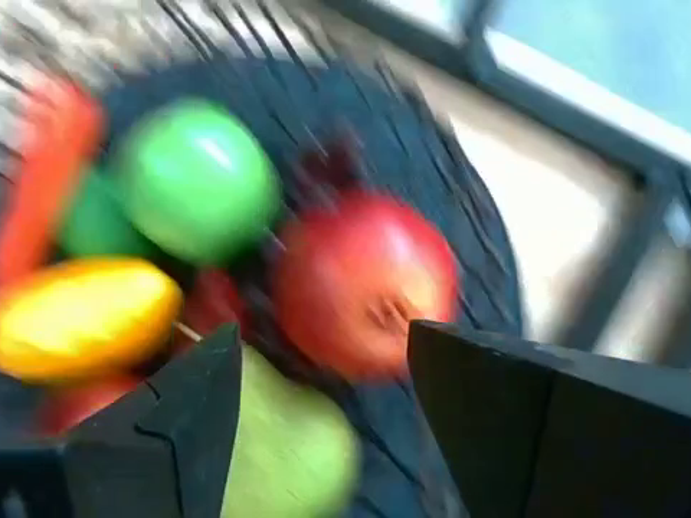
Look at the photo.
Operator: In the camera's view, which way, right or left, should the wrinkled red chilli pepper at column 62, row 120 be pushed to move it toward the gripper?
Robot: Right
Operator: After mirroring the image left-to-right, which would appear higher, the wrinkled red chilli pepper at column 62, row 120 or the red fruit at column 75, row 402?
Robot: The wrinkled red chilli pepper
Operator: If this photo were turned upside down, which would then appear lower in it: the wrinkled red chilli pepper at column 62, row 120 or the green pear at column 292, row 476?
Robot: The wrinkled red chilli pepper
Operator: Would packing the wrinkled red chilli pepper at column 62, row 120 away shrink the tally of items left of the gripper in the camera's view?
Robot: Yes
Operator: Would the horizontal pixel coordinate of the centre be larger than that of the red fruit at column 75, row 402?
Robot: Yes
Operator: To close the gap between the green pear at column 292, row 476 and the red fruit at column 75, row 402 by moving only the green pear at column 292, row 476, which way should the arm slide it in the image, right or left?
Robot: Left
